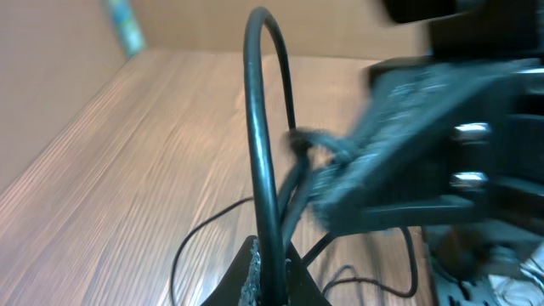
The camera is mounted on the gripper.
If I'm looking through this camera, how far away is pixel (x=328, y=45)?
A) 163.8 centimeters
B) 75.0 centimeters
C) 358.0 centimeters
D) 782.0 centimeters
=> B
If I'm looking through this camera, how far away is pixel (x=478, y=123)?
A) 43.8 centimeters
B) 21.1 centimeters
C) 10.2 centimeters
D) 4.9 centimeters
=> C
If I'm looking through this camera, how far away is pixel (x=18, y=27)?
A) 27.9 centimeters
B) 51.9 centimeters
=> B
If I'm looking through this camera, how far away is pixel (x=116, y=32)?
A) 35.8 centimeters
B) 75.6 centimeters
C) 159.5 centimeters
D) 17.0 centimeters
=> B
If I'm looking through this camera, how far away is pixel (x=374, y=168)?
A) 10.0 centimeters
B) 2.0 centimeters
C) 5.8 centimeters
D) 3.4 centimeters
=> A
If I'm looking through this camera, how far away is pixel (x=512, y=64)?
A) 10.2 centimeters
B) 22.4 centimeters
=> A
